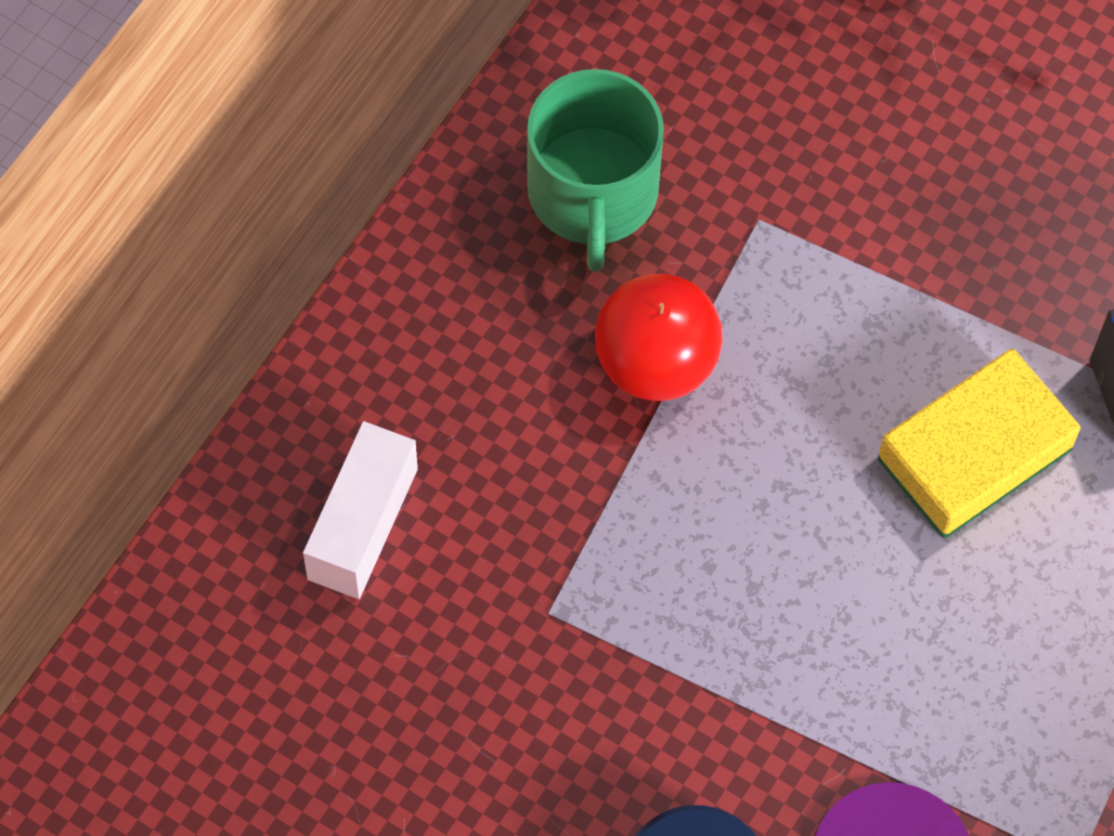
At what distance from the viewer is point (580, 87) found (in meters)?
2.030

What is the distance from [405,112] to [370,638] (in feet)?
2.224

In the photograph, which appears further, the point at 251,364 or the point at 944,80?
the point at 251,364

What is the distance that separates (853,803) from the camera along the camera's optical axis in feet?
6.242

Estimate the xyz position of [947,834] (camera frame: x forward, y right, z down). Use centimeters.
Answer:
(189.6, 22.9, 24.4)

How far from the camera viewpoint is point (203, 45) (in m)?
2.070

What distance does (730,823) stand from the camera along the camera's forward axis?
186.7 centimetres

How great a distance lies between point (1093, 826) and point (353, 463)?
0.488 metres

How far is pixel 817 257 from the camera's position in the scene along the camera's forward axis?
2.049 metres

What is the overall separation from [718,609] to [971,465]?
0.176m

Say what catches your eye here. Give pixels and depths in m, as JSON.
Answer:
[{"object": "block", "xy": [360, 510], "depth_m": 1.930}]

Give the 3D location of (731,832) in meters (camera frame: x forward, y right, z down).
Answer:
(1.864, 0.100, 0.239)

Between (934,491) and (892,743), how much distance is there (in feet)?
0.504

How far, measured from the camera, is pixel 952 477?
1.952m

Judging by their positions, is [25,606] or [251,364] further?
[251,364]

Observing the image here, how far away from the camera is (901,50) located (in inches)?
83.12

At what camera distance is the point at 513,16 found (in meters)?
2.636

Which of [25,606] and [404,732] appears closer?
[404,732]
